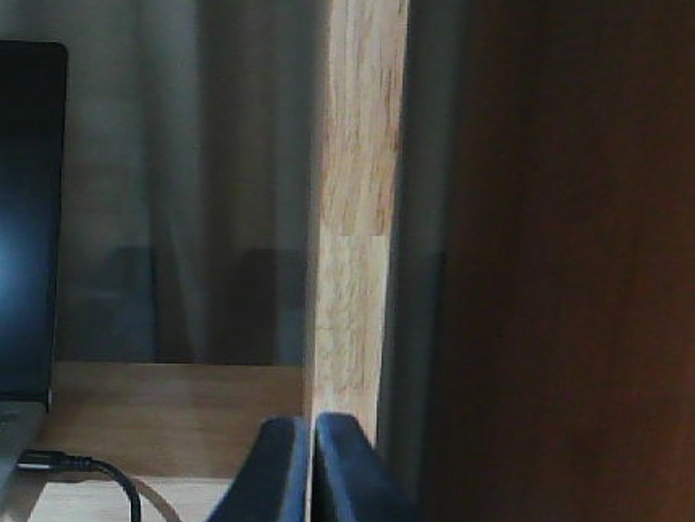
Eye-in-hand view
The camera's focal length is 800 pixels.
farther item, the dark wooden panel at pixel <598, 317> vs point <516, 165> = point <516, 165>
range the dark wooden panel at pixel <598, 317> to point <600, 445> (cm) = 6.7
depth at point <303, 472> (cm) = 9.9
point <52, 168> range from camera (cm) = 50.4
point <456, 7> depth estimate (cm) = 62.9
